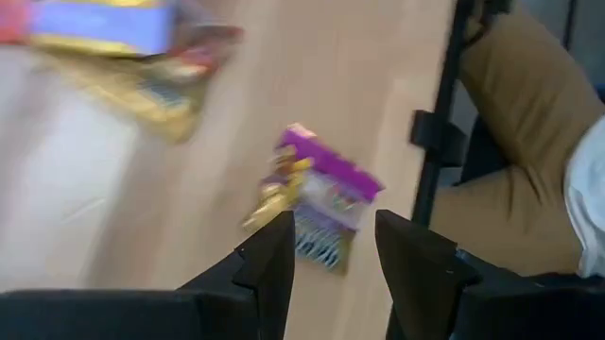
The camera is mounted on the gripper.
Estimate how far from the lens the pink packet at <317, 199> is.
about 19.3 cm
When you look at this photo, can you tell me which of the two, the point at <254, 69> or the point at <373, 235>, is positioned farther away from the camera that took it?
the point at <373, 235>
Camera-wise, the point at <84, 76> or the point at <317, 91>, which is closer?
the point at <84, 76>
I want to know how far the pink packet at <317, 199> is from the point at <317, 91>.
about 7.1 cm
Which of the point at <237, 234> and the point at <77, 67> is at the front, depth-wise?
the point at <77, 67>
